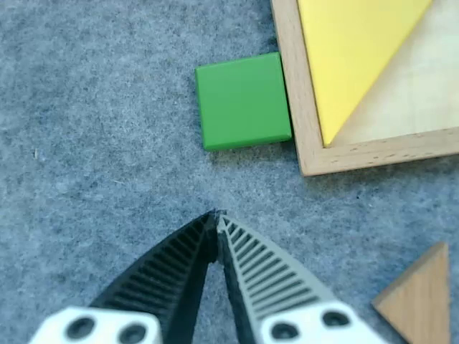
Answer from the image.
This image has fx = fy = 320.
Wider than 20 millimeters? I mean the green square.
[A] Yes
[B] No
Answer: A
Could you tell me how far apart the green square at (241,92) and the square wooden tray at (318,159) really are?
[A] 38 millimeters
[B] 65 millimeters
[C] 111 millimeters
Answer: A
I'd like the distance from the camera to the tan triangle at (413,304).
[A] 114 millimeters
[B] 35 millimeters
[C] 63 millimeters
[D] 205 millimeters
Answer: A
